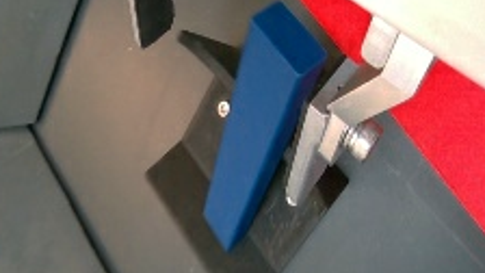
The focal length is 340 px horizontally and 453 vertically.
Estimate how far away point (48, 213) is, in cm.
38.6
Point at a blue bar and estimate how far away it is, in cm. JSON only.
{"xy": [282, 63], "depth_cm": 14.7}
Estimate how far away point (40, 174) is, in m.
0.402
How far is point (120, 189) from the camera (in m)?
0.356
